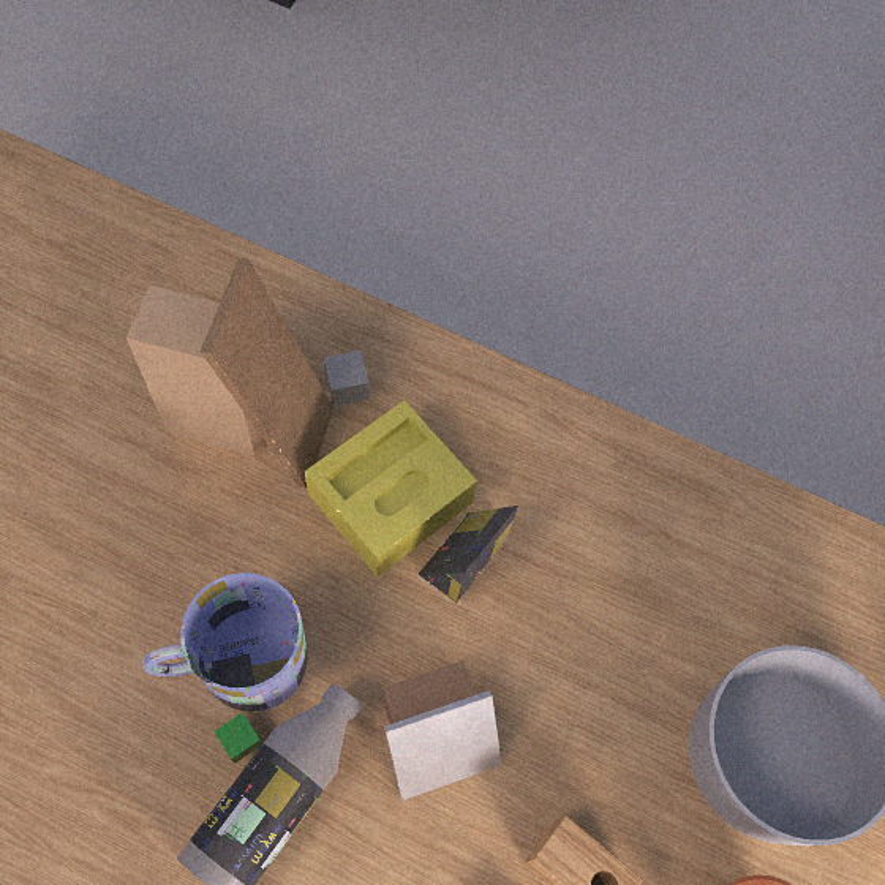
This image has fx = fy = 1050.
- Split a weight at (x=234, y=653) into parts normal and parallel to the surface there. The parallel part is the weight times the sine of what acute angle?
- 0 degrees
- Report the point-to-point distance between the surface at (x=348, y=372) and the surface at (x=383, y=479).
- 0.12 metres
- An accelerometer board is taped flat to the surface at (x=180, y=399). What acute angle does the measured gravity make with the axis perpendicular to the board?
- 90 degrees
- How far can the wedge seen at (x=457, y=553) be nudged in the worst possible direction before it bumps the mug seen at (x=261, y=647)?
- 0.11 metres
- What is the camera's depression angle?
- 66 degrees
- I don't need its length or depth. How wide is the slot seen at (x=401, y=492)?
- 0.02 metres
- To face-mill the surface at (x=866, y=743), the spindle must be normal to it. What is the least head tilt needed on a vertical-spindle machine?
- 86 degrees
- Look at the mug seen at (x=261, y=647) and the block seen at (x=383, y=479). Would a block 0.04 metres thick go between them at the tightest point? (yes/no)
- Yes
